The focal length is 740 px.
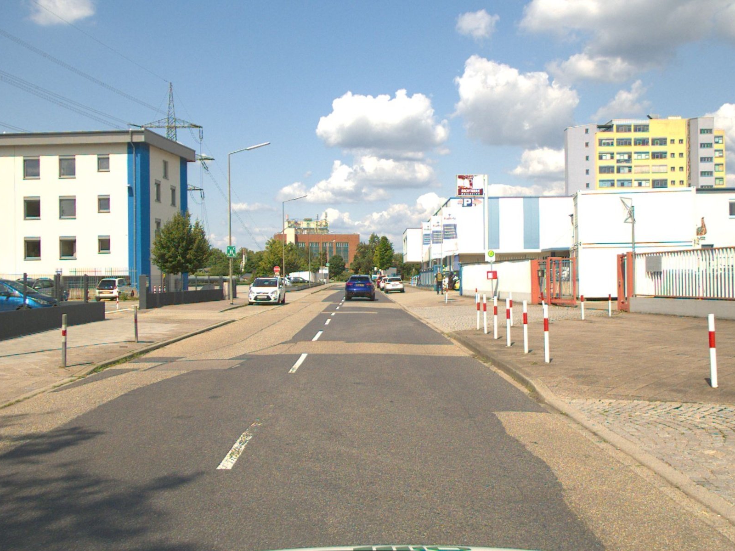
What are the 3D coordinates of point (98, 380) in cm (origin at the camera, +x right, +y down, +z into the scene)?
(-457, 171, 1268)

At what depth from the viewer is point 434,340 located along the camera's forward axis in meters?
19.5

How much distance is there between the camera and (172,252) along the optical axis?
48.7m

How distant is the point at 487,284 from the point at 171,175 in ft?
112

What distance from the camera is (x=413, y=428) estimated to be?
26.3ft

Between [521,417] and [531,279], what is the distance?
89.4ft

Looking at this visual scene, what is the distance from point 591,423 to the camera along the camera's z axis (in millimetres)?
8274

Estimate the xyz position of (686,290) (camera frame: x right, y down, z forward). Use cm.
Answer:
(989, 46, 2293)

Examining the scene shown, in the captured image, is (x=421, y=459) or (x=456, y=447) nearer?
(x=421, y=459)

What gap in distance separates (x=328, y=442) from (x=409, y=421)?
142 centimetres

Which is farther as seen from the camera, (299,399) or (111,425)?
(299,399)

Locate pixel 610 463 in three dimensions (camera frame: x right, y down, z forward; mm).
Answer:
(2129, 1568, 6480)

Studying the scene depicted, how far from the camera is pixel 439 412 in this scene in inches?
353

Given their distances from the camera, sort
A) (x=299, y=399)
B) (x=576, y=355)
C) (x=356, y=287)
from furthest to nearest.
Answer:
(x=356, y=287), (x=576, y=355), (x=299, y=399)

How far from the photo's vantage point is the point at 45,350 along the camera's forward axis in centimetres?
1676

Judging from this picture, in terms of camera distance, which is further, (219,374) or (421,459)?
(219,374)

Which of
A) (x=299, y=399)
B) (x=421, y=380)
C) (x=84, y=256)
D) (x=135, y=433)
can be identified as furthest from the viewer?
(x=84, y=256)

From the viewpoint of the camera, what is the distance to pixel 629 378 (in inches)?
420

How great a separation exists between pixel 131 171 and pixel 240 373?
4883 centimetres

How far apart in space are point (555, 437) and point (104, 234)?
55218 mm

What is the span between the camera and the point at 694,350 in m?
14.1

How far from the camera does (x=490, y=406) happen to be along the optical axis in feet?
30.9

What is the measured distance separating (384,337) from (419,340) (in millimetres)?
1405
